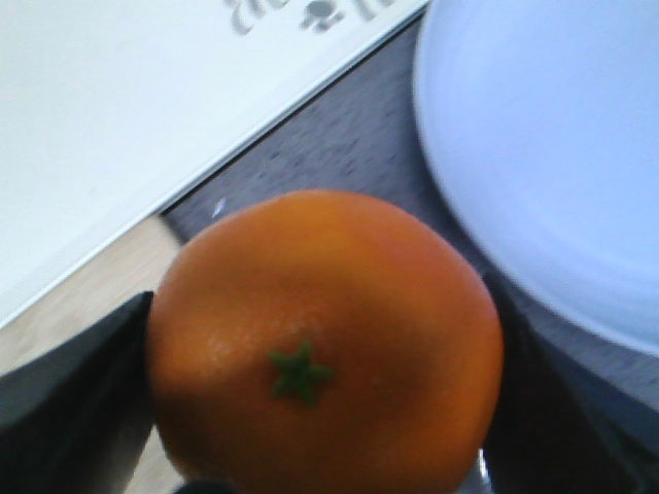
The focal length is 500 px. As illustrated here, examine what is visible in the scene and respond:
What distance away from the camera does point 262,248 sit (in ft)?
0.29

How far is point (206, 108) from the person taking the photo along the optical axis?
0.25 m

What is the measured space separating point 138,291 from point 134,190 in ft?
0.17

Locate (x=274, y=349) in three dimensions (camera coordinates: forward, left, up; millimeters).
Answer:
(80, 9, -20)

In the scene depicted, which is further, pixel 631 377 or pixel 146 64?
pixel 146 64

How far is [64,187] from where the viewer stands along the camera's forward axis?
0.777ft

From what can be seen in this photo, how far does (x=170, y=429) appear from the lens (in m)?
0.09

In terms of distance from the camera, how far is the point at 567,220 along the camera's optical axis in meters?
0.22

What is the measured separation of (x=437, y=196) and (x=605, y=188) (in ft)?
0.24

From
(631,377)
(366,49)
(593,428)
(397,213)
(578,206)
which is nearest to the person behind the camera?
(593,428)

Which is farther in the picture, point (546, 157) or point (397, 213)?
point (546, 157)

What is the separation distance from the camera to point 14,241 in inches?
9.03

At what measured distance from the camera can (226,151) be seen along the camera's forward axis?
0.23 metres

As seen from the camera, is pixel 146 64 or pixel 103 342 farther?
pixel 146 64

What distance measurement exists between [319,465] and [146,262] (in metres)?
0.15

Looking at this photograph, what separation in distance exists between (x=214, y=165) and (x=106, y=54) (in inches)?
3.65

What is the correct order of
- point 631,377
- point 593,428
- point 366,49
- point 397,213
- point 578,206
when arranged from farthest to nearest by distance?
point 366,49 > point 578,206 > point 631,377 > point 397,213 > point 593,428

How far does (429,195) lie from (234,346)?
161 mm

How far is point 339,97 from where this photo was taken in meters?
0.25

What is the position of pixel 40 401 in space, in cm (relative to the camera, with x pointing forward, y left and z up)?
(6.8, 3.9, -2.4)

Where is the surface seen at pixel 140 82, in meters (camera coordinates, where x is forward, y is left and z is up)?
(0.254, 0.095, 0.071)

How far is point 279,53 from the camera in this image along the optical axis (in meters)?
0.26

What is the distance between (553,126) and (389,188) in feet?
0.26
